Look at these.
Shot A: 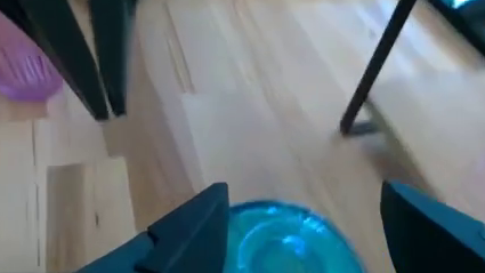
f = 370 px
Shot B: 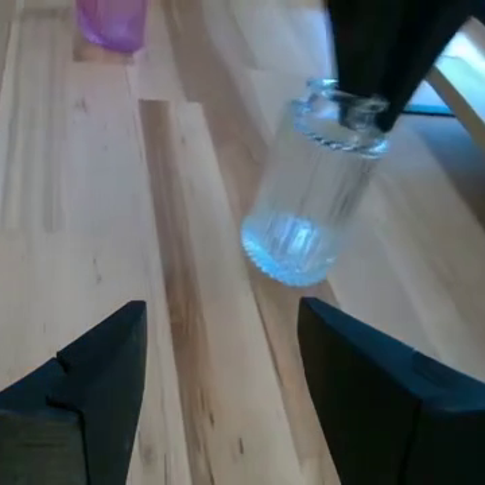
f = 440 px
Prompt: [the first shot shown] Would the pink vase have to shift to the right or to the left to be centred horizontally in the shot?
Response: right

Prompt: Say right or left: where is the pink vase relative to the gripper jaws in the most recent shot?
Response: left

